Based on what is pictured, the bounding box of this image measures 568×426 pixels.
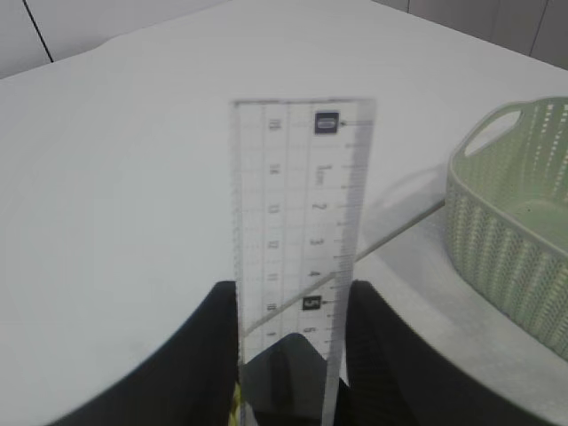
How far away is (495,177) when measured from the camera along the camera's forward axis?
0.350m

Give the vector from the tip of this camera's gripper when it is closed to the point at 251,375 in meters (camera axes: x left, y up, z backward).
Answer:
(0.012, -0.022, -0.013)

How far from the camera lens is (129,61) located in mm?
654

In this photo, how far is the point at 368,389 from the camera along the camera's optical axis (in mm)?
92

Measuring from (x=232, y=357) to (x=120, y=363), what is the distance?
0.237 meters

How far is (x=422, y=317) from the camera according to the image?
309 millimetres

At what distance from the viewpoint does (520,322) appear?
0.290 meters

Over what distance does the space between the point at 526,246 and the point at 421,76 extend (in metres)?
0.364

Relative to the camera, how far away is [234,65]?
620 millimetres

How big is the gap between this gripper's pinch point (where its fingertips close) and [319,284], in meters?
0.011

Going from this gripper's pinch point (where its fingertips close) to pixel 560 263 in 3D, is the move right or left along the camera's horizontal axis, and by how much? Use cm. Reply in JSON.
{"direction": "right", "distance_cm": 14.2}

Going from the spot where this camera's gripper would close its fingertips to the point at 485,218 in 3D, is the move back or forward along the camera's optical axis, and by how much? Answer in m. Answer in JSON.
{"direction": "forward", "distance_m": 0.142}

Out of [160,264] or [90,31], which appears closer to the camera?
[160,264]

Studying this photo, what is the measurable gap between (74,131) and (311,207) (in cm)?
49.3

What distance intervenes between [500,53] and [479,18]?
0.804m

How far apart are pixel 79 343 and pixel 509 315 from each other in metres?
0.301

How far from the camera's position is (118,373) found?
0.977 feet

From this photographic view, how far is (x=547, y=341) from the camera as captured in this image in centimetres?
27.9

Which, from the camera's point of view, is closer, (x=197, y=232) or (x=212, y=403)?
(x=212, y=403)

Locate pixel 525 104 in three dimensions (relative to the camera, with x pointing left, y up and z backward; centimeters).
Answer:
(-18.0, 7.0, -32.8)

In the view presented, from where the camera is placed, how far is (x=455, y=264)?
32.9 centimetres

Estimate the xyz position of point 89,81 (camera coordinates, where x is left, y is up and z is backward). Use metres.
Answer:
(0.273, 0.164, -0.616)

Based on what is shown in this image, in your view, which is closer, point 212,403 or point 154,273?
point 212,403

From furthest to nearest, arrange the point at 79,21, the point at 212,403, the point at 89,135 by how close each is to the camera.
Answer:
the point at 79,21
the point at 89,135
the point at 212,403

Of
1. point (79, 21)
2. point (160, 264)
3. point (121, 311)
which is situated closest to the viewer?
point (121, 311)

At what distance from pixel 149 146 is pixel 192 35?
0.300 metres

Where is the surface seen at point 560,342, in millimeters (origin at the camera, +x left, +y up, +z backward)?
(-167, -87, -266)
